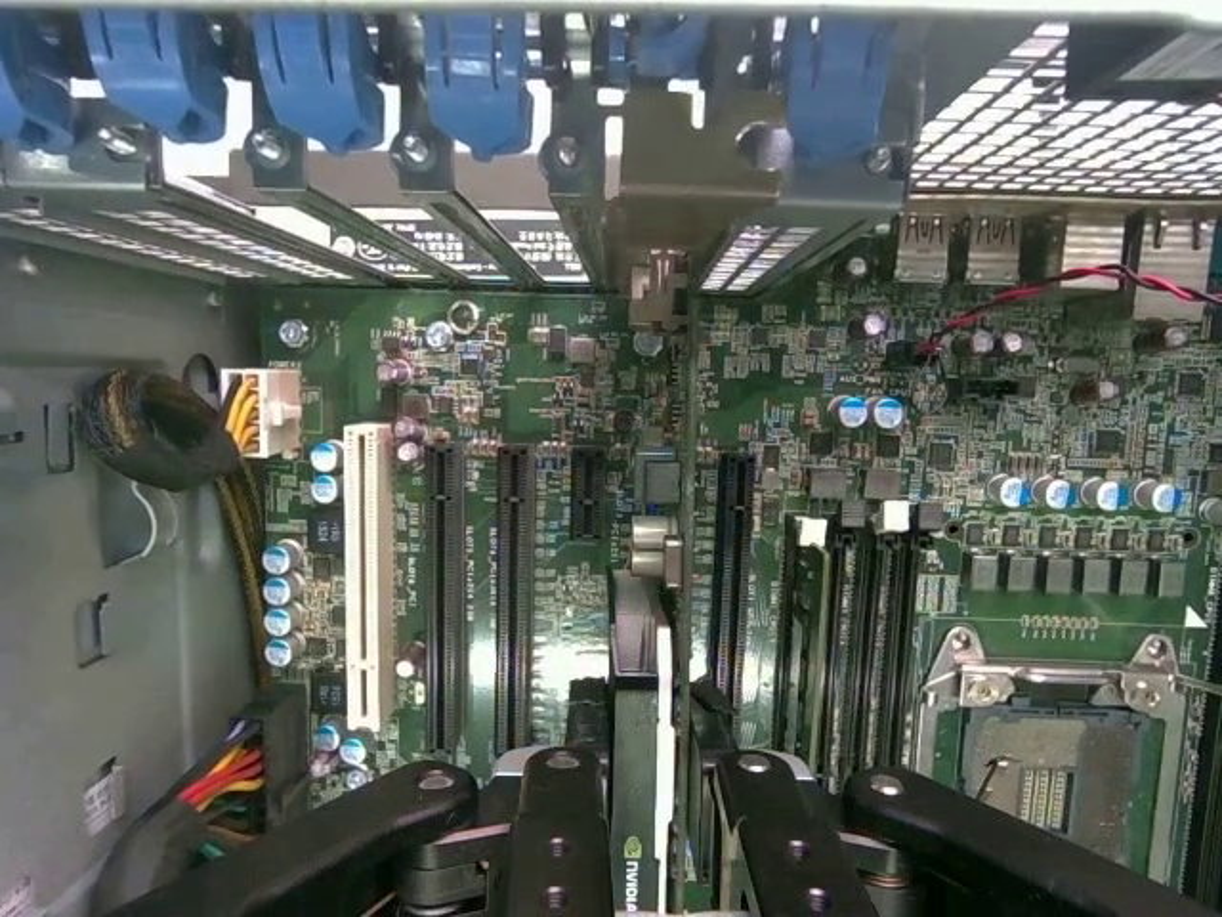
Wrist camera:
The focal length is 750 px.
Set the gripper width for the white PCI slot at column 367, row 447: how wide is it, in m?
0.012 m
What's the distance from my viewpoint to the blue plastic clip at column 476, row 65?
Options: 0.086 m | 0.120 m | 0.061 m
0.086 m
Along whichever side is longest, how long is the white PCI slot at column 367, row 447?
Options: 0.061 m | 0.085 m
0.085 m
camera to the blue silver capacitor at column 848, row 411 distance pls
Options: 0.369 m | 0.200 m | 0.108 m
0.200 m
